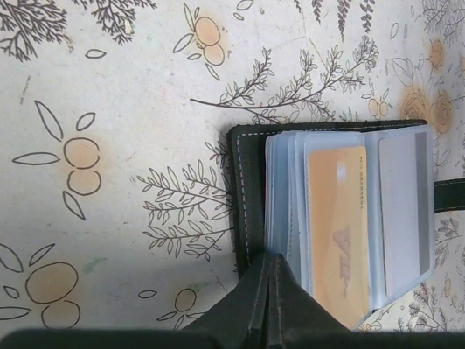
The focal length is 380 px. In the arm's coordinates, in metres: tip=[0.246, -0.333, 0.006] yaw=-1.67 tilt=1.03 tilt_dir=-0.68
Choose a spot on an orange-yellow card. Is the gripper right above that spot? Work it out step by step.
Orange-yellow card: pixel (336, 195)
Spot straight below the gripper: (260, 258)
Gap right in the image ≈ 0.028 m
Gap up in the image ≈ 0.026 m
Image right, in the arm's axes = (cos(yaw), sin(yaw)) = (cos(-1.67), sin(-1.67)) = (-0.099, -0.995)
Image up, in the arm's axes = (-sin(yaw), cos(yaw)) = (0.995, -0.099)
Move = gap right * image right + gap up * image up = 0.028 * (-0.099, -0.995) + 0.026 * (0.995, -0.099) = (0.023, -0.030) m
Target = tip + move = (0.246, -0.333) + (0.023, -0.030) = (0.269, -0.363) m
Length of the move = sqrt(0.023^2 + (-0.030)^2) = 0.038 m
Lined up (within 0.02 m)? 0.038 >= 0.02, so no
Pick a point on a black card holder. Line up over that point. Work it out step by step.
Black card holder: pixel (460, 195)
Spot straight below the gripper: (260, 258)
Gap right in the image ≈ 0.143 m
Gap up in the image ≈ 0.024 m
Image right, in the arm's axes = (cos(yaw), sin(yaw)) = (cos(-1.67), sin(-1.67)) = (-0.099, -0.995)
Image up, in the arm's axes = (-sin(yaw), cos(yaw)) = (0.995, -0.099)
Move = gap right * image right + gap up * image up = 0.143 * (-0.099, -0.995) + 0.024 * (0.995, -0.099) = (0.010, -0.145) m
Target = tip + move = (0.246, -0.333) + (0.010, -0.145) = (0.256, -0.478) m
Length of the move = sqrt(0.010^2 + (-0.145)^2) = 0.145 m
Lined up to begin with (within 0.02 m)? 0.145 >= 0.02, so no
